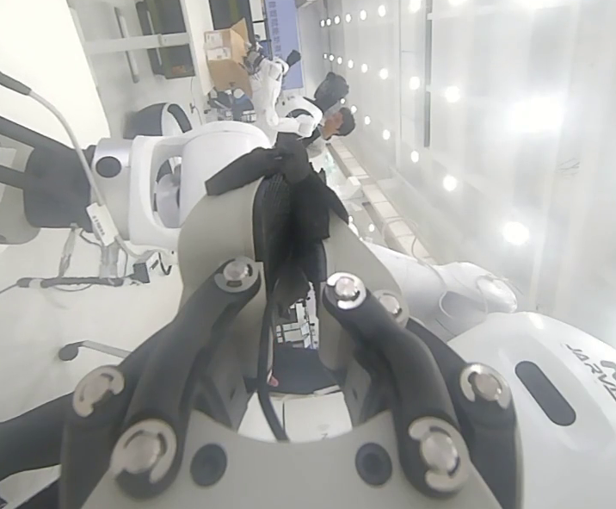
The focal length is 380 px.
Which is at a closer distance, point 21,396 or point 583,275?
point 21,396

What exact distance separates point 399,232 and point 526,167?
2.08m

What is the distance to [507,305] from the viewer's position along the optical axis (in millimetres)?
621

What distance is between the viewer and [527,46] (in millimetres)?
4390

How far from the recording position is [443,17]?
5454 millimetres

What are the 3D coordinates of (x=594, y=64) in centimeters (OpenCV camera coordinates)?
(303.2, -203.2, 382.7)

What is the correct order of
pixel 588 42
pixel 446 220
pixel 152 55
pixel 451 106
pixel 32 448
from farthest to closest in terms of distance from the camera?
pixel 446 220 → pixel 451 106 → pixel 588 42 → pixel 152 55 → pixel 32 448

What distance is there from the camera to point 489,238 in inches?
224.58

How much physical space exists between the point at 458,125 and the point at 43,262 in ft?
18.71

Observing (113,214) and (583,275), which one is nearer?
(113,214)

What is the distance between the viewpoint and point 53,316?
1.54 m

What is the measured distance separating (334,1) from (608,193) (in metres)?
5.33

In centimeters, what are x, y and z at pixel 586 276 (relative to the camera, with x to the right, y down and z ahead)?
(315.6, 18.8, 451.4)

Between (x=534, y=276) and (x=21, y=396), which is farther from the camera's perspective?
(x=534, y=276)

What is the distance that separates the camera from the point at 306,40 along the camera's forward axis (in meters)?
6.39

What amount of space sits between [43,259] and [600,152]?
496.4 cm

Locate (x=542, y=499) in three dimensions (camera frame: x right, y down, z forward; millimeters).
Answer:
(193, 194, 359)

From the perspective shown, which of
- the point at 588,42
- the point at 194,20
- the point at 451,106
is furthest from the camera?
the point at 451,106

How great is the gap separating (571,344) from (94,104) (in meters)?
0.74

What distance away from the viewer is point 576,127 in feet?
13.59

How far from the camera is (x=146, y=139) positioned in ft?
0.85

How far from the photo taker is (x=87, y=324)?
1.76 m

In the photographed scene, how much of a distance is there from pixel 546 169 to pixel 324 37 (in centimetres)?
435.2
